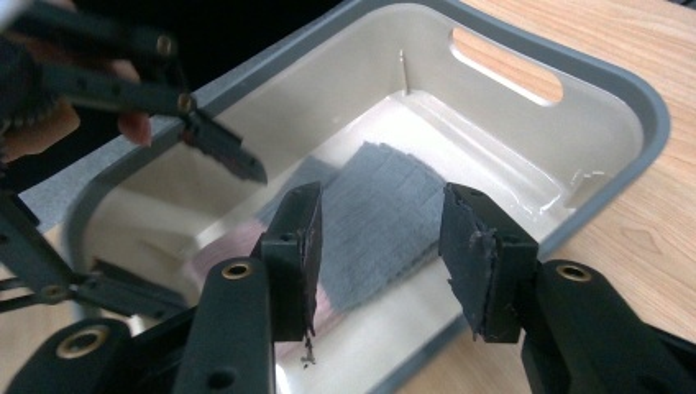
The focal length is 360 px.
[request] How far away from the viewer does pixel (573, 245) sit?
1: 15.2 in 2: 8.3 in
[reply] 2
[request] How far away from the viewer does pixel (197, 123) sit?
1: 11.0 in 2: 6.0 in
[reply] 2
[request] How far away from the viewer does pixel (178, 99) sit?
1: 5.7 in 2: 2.7 in
[reply] 1
[request] How far away from the viewer does pixel (174, 360) sit?
1: 3.8 in 2: 2.5 in
[reply] 2
[request] How far away from the viewer does pixel (489, 156) sit?
1: 9.9 in 2: 5.0 in
[reply] 1
[request] How far away from the viewer does pixel (573, 274) sit?
1: 2.7 in 2: 1.6 in 3: 4.7 in
[reply] 1
[request] How far from the camera would you say pixel (462, 89) is?
1: 6.0 in 2: 10.0 in
[reply] 2
[request] what is distance between pixel (178, 99) and pixel (489, 156)
1: 5.4 in 2: 7.9 in
[reply] 2
